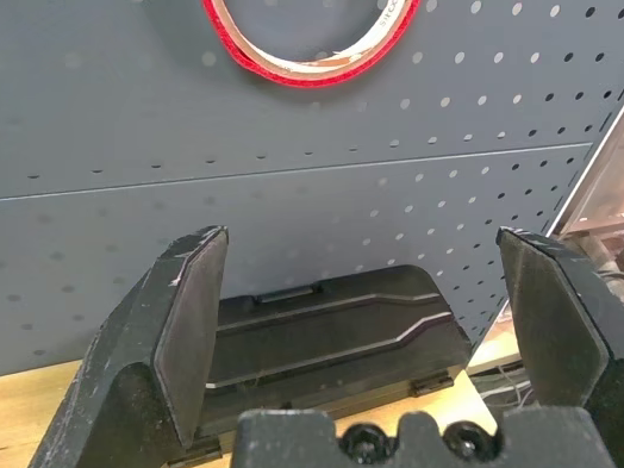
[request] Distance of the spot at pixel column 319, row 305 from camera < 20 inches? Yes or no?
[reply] Yes
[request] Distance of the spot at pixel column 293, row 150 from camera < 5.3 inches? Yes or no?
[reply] No
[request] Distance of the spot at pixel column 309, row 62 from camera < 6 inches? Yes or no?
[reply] No
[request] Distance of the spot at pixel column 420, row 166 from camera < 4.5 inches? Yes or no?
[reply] No
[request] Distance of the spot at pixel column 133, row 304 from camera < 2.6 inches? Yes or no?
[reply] No
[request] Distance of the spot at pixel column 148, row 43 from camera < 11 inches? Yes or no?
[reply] Yes
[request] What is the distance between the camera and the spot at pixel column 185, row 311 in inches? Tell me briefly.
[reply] The depth is 3.7 inches.
